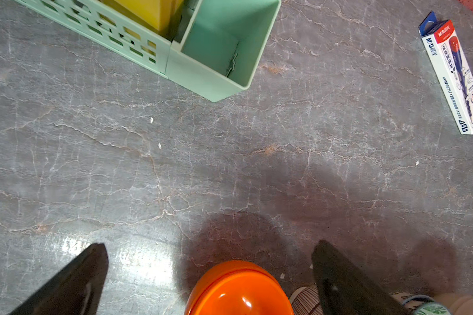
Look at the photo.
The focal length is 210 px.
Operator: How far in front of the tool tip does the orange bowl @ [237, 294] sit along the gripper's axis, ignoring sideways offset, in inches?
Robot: 2.6
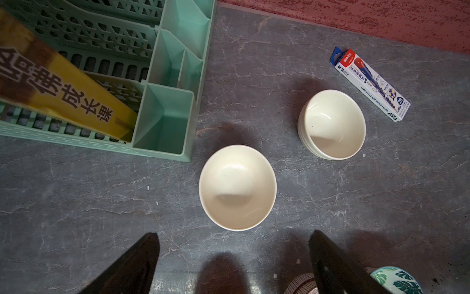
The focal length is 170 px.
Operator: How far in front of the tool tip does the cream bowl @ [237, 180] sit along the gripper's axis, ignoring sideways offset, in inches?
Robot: 6.9
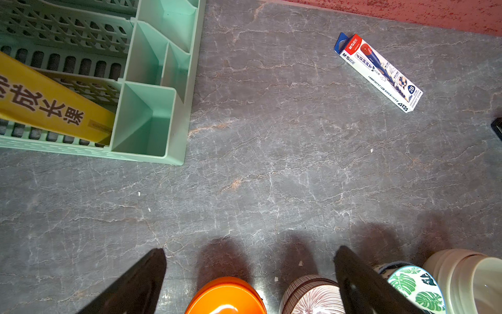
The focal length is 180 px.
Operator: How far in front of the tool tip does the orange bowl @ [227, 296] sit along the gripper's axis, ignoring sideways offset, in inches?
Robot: 2.8
